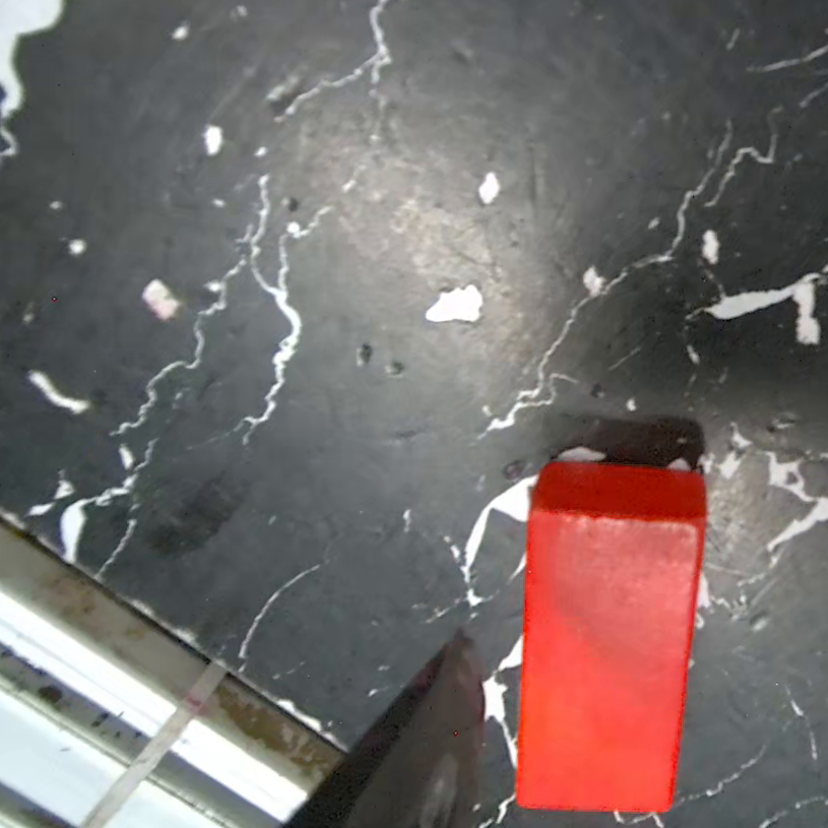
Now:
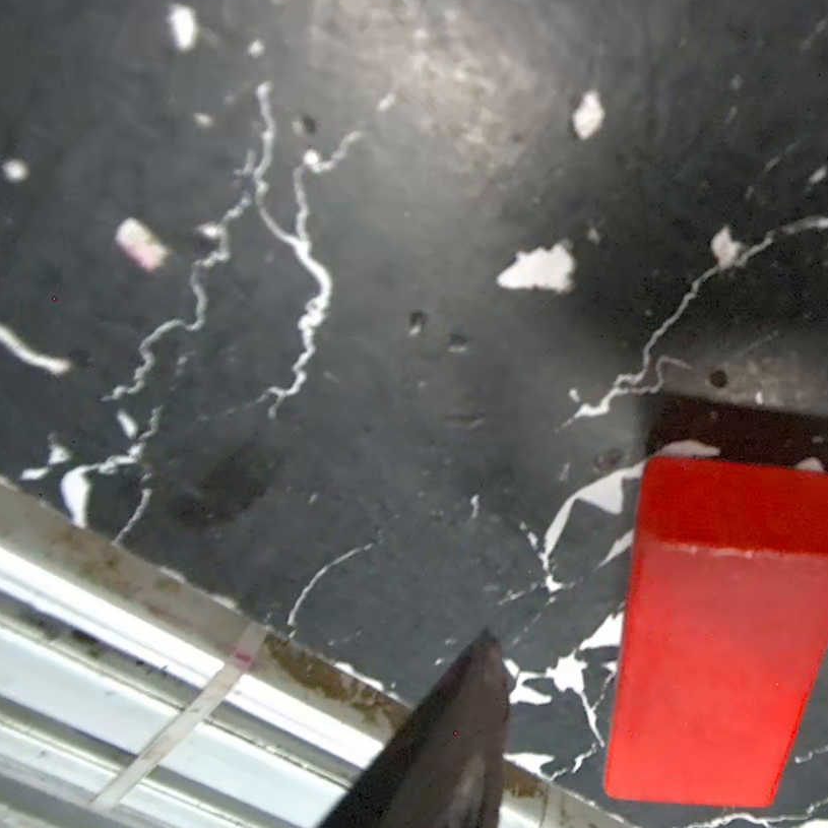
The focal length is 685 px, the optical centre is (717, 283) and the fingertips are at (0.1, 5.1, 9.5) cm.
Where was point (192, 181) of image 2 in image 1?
[205, 248]
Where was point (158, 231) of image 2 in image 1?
[175, 288]
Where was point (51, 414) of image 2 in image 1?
[66, 450]
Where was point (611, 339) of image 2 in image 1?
[513, 361]
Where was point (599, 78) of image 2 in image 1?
[496, 162]
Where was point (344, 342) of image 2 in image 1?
[307, 374]
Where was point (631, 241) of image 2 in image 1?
[524, 280]
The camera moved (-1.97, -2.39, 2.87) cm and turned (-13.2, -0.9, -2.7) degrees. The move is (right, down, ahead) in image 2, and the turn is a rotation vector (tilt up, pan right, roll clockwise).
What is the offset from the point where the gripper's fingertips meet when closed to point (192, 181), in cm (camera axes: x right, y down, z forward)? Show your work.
Same point in image 1: (205, 248)
Lens distortion: small
With the camera's turn undone = (205, 248) rotated by (13.2, 0.9, 2.7) degrees = (206, 61)
Disparity in y = 61 − 181 = -120 px
Pixels from centre = 61 − 283 = -222 px
Depth = (focal length × move down − pixels from centre × move ahead) / disparity = (685 × (-2.39) − (-222) × 2.87) / (-120) = (-1637.15 − (-637.14)) / (-120) = -1000.01 / (-120) = 8.3 cm
Right of the camera = (x − centre x) × depth / focal length = (192 − 717) × 8.3 / 685 = -6.4 cm
Down from the camera = (y − centre y) × depth / focal length = (181 − 283) × 8.3 / 685 = -1.2 cm
From the fingertips = (right, down, depth) − fingertips = (-6.4, -1.2, 8.3) − (0.1, 5.1, 9.5) = (-6.5, -6.3, -1.2) cm
Would the fingertips close on that exact spot? no
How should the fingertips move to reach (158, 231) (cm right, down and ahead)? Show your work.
Same point in image 1: (175, 288)
Lens distortion: small
With the camera's turn undone = (175, 288) rotated by (13.2, 0.9, 2.7) degrees = (181, 102)
Disparity in y = 102 − 231 = -129 px
Pixels from centre = 102 − 283 = -181 px
Depth = (focal length × move down − pixels from centre × move ahead) / disparity = (685 × (-2.39) − (-181) × 2.87) / (-129) = (-1637.15 − (-519.47)) / (-129) = -1117.68 / (-129) = 8.7 cm
Right of the camera = (x − centre x) × depth / focal length = (158 − 717) × 8.7 / 685 = -7.1 cm
Down from the camera = (y − centre y) × depth / focal length = (231 − 283) × 8.7 / 685 = -0.7 cm
From the fingertips = (right, down, depth) − fingertips = (-7.1, -0.7, 8.7) − (0.1, 5.1, 9.5) = (-7.2, -5.8, -0.8) cm
Would the fingertips close on that exact spot? no
